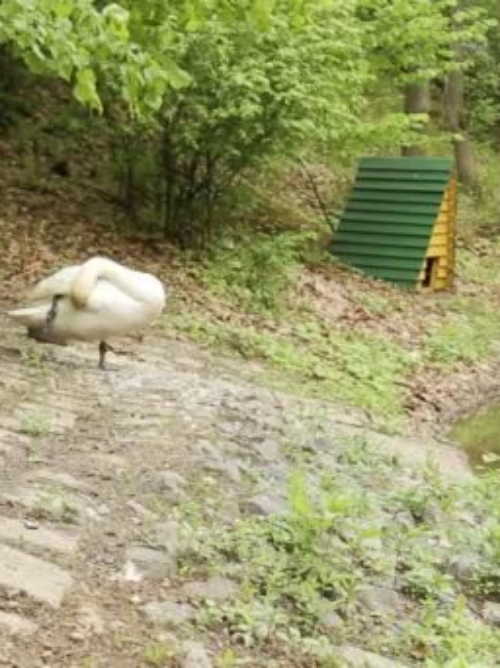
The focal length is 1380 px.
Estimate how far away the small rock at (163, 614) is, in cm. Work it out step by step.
Edge pixels: (140, 610), (193, 612)
Actual span ≈ 17.2 cm
Span in pixels = sqrt((193 - 140)^2 + (612 - 610)^2) = 53 px
Distance from the camera = focal length * actual span / span in pixels = 1380 * 17.2 / 53 = 447.8 cm
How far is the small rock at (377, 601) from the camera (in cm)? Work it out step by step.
Edge pixels: (357, 594), (402, 604)
Actual span ≈ 17.5 cm
Span in pixels = sqrt((402 - 357)^2 + (604 - 594)^2) = 46 px
Distance from the camera = focal length * actual span / span in pixels = 1380 * 17.5 / 46 = 525.0 cm
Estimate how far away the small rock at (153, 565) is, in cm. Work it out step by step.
Edge pixels: (124, 557), (175, 567)
Actual span ≈ 18.4 cm
Span in pixels = sqrt((175 - 124)^2 + (567 - 557)^2) = 52 px
Distance from the camera = focal length * actual span / span in pixels = 1380 * 18.4 / 52 = 488.3 cm
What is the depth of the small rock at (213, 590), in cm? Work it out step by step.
Edge pixels: (183, 591), (238, 587)
Actual span ≈ 19.0 cm
Span in pixels = sqrt((238 - 183)^2 + (591 - 587)^2) = 55 px
Distance from the camera = focal length * actual span / span in pixels = 1380 * 19.0 / 55 = 476.7 cm
